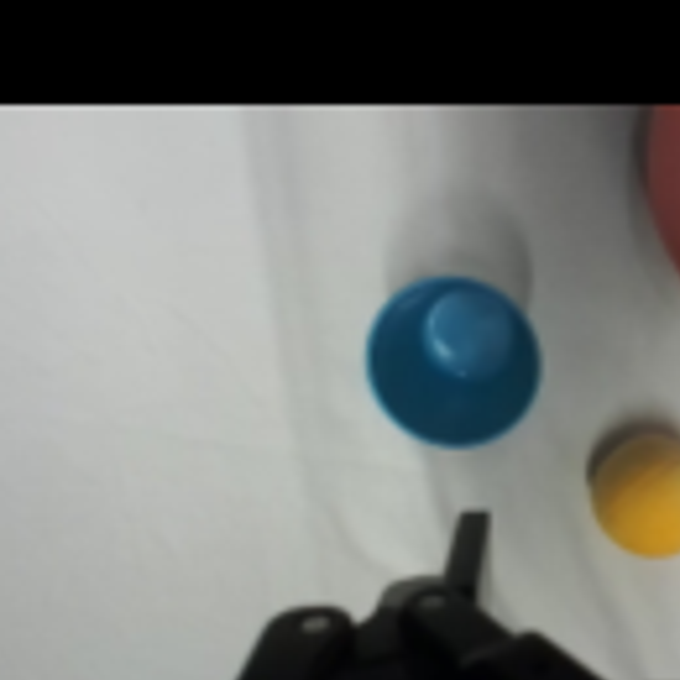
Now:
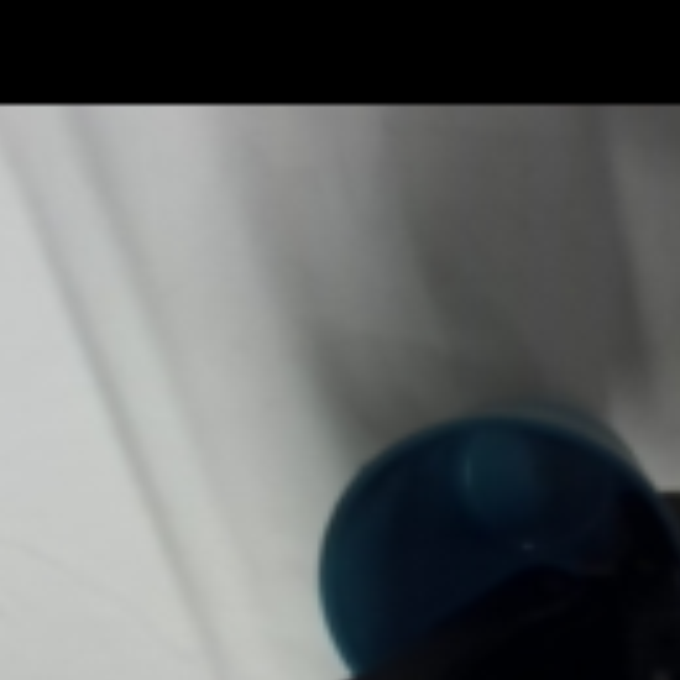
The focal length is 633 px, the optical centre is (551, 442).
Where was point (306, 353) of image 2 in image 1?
[368, 222]
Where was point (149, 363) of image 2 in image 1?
[273, 209]
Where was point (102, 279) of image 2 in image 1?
[254, 152]
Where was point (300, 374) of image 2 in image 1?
[362, 234]
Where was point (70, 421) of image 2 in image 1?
[219, 236]
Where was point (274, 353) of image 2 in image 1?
[349, 218]
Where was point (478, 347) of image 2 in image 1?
[473, 240]
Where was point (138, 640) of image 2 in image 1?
[234, 383]
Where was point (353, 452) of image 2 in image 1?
[385, 290]
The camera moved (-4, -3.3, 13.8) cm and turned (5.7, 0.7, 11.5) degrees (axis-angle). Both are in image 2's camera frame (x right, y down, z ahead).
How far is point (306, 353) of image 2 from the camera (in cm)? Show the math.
In image 1: (368, 222)
Lens distortion: small
Without the rotation = (368, 222) rotated by (-5.7, -0.7, -11.5) degrees = (331, 330)
Disparity in x = 331 - 306 = 25 px
Pixels from centre = 331 - 551 = -220 px
Depth = (focal length * move right - pixels from centre * move ahead) / disparity = (633 * (-4) - (-220) * 13.8) / 25 = (-2532 - (-3036)) / 25 = 504 / 25 = 20.2 cm
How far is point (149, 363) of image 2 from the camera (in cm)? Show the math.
In image 1: (273, 209)
Lens distortion: small
Without the rotation = (273, 209) rotated by (-5.7, -0.7, -11.5) degrees = (237, 335)
Disparity in x = 237 - 149 = 88 px
Pixels from centre = 237 - 551 = -314 px
Depth = (focal length * move right - pixels from centre * move ahead) / disparity = (633 * (-4) - (-314) * 13.8) / 88 = (-2532 - (-4333.2)) / 88 = 1801.2 / 88 = 20.5 cm
